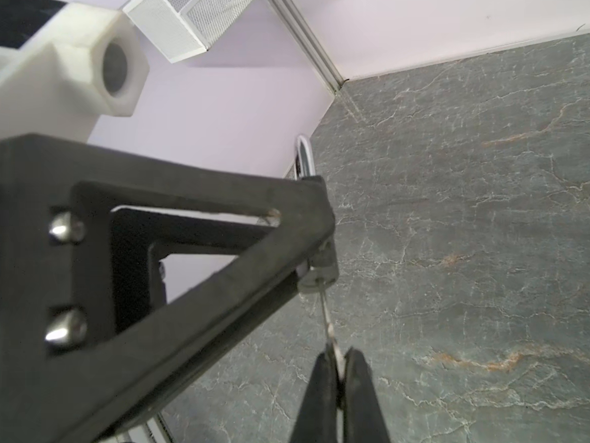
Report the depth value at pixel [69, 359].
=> From where the picture was taken, pixel [69, 359] is about 7.4 cm away.
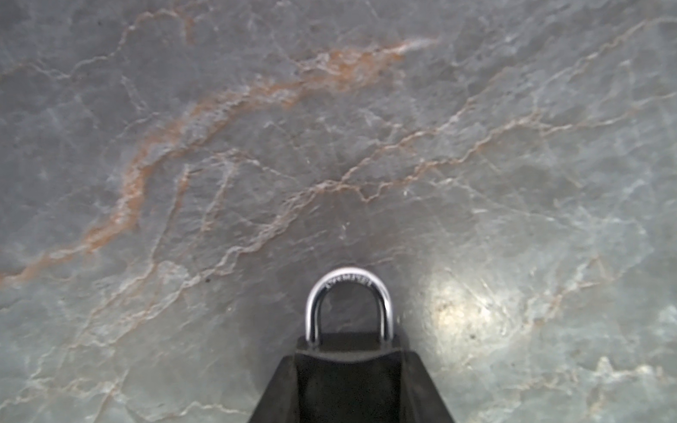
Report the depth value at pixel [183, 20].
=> From where the picture was taken, pixel [183, 20] is about 8.4 cm away.
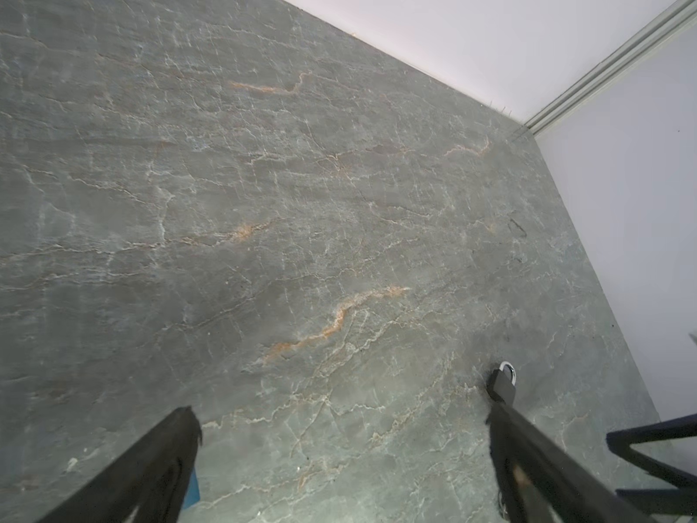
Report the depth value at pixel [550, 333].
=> From where the picture was taken, pixel [550, 333] is about 44.5 cm away.
